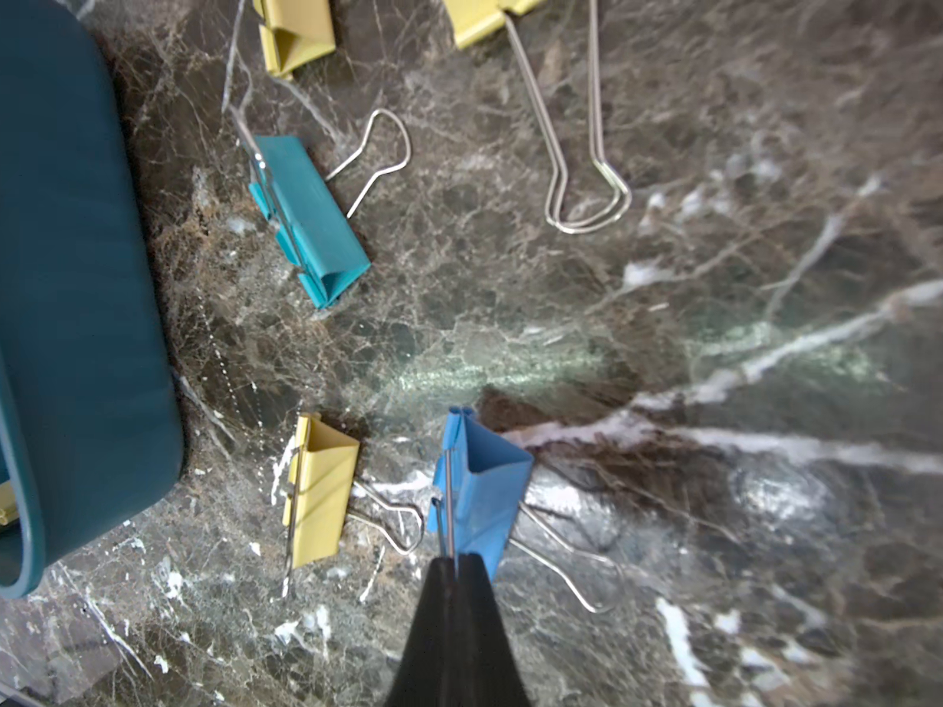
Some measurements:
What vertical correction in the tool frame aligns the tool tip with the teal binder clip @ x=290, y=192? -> It's 7.4 centimeters up.
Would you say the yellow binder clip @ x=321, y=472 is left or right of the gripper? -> I'd say left.
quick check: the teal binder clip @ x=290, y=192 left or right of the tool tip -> It's left for the teal binder clip @ x=290, y=192.
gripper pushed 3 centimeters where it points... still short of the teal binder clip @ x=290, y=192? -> Yes
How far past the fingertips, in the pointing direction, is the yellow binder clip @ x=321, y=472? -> Approximately 4.8 centimeters.
